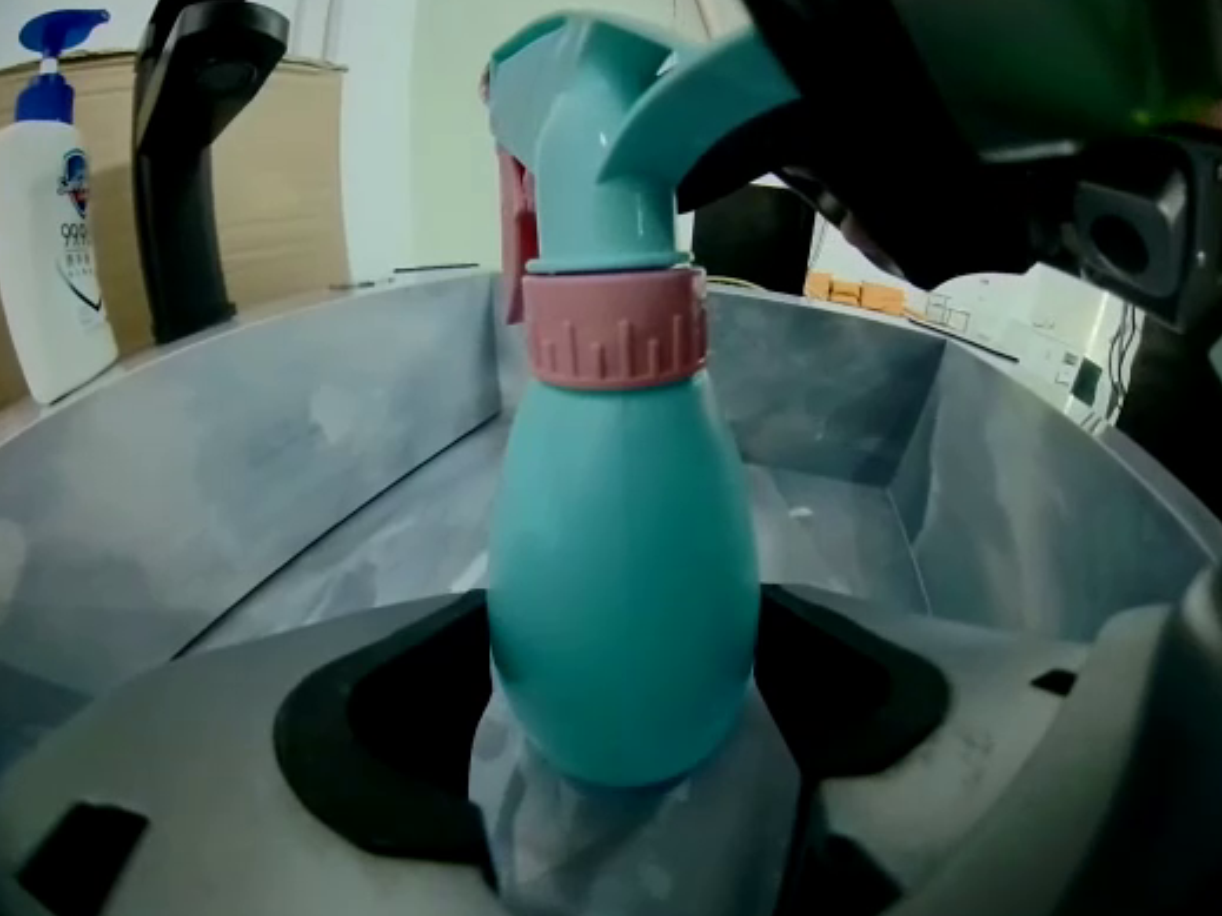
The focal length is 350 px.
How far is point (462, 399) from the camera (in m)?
0.28
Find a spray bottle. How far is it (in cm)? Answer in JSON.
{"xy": [625, 592], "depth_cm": 5.2}
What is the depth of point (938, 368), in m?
0.20
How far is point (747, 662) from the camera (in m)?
0.07
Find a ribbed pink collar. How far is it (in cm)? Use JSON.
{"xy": [613, 330], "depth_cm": 4.8}
